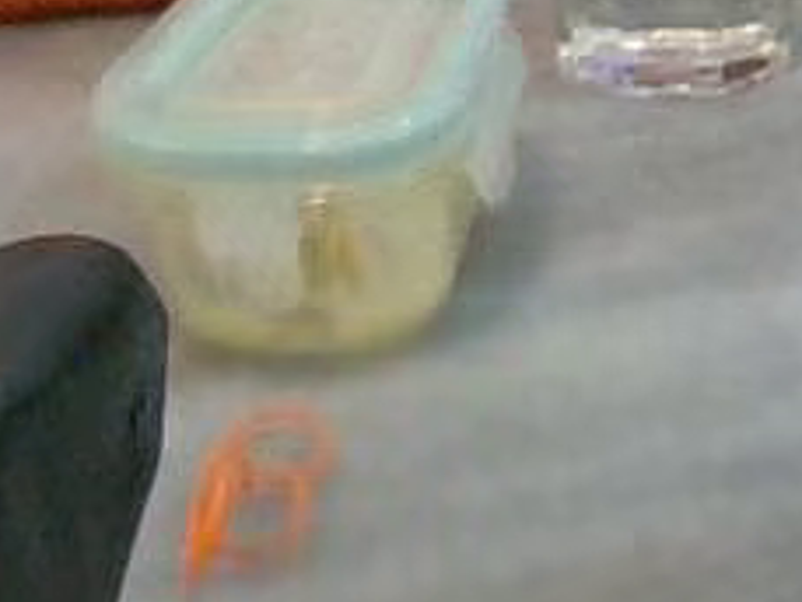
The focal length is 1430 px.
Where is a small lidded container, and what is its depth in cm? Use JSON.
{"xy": [316, 145], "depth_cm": 21.9}
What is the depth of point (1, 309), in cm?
8.3
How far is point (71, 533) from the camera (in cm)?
8.2
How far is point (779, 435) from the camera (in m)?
0.215
